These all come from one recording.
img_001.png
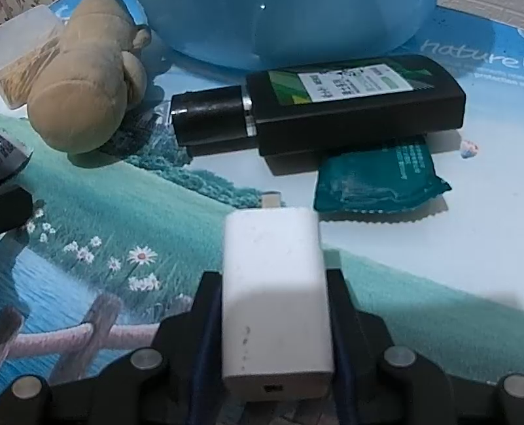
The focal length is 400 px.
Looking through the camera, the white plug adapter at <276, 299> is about 10 cm away.
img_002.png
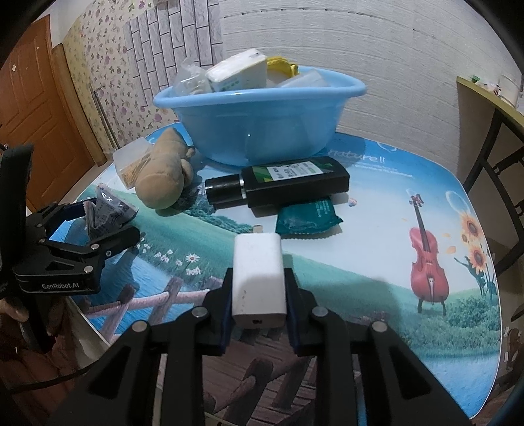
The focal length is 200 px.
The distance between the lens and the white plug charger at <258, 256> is 10 cm.
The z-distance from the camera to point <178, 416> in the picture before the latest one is 7 cm.
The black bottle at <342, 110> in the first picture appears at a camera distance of 14 cm.
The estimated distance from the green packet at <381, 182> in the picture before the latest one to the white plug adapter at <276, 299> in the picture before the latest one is 7 cm.
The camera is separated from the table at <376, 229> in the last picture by 15 cm.
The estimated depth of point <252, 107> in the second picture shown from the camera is 14 cm.
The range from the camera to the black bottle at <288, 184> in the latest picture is 15 cm.
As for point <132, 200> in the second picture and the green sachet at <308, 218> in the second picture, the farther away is point <132, 200> in the second picture.
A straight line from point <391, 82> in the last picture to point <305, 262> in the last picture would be 73 cm long.
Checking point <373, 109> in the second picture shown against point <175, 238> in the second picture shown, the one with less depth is point <175, 238> in the second picture shown.
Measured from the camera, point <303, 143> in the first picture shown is 15 cm away.
